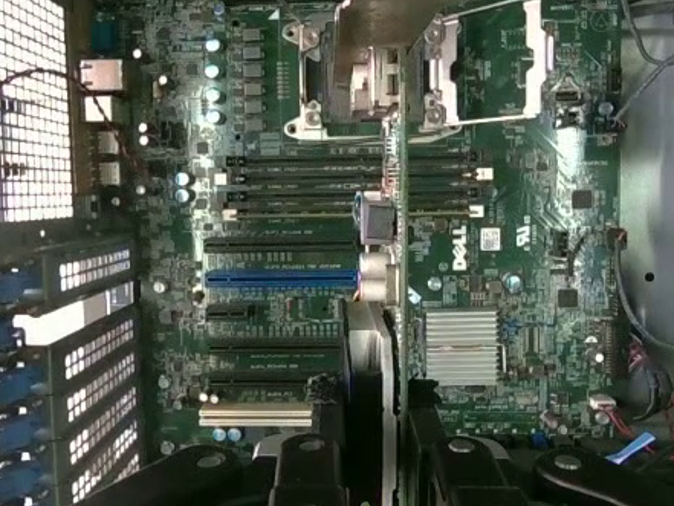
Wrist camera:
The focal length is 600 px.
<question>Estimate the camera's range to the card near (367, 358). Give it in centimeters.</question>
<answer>14.3 cm.</answer>
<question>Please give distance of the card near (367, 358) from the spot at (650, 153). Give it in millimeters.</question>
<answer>292 mm.</answer>
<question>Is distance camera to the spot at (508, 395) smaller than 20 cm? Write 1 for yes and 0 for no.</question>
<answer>0</answer>
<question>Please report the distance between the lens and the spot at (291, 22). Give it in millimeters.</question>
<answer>344 mm.</answer>
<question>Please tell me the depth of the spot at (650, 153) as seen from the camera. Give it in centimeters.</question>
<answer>35.7 cm.</answer>
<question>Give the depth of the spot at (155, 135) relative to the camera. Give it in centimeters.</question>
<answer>35.2 cm.</answer>
